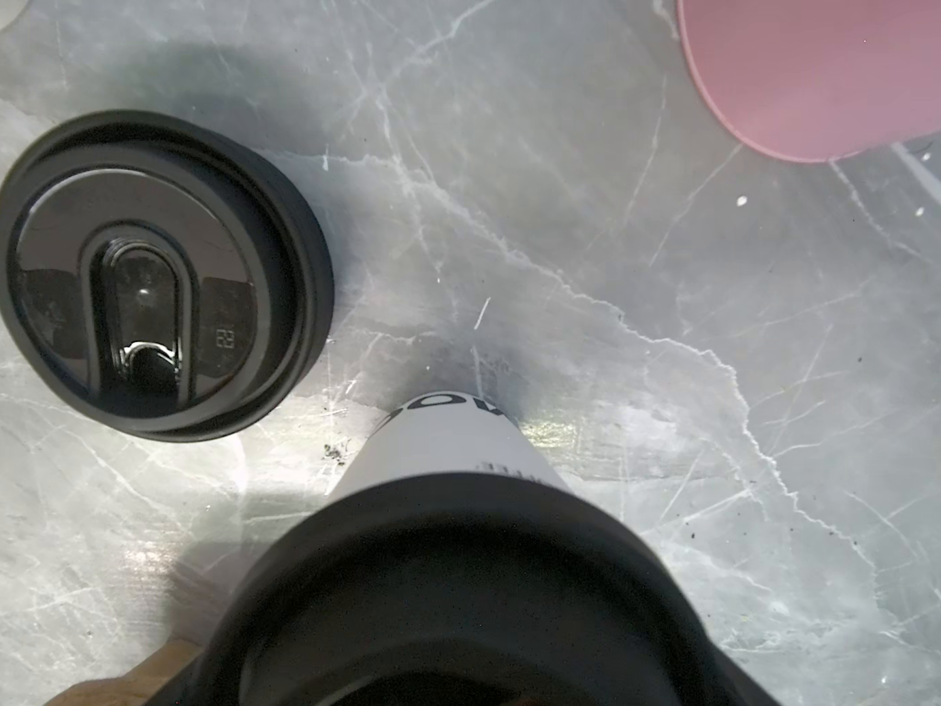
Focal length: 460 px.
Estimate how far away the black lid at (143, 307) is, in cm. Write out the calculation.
Physical span ≈ 8.2 cm
Opposite edges: (94, 418), (220, 136)
Span in pixels = √((220 − 94)² + (418 − 136)²) = 309 px
Depth = focal length × physical span / span in pixels = 460 × 8.2 / 309 = 12.2 cm
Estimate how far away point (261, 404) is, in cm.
14.6
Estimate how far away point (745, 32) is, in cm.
12.7
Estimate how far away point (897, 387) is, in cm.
18.4
